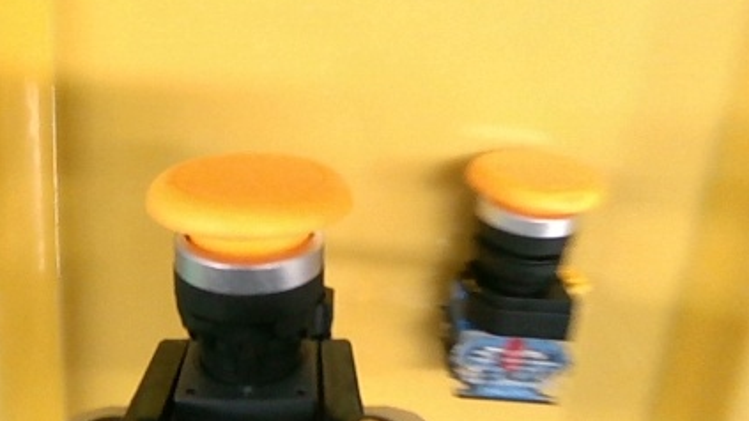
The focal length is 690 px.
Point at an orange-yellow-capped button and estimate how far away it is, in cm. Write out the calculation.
Position in the image: (250, 207)
Edge pixels: (147, 207), (349, 207)
Apparent span = 349 - 147 = 202 px
Real span ≈ 3.9 cm
Depth = focal length · real span / apparent span = 690 · 3.9 / 202 = 13.3 cm
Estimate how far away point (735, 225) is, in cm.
21.8
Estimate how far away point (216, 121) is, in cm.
23.1
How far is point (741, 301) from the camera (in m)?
0.22
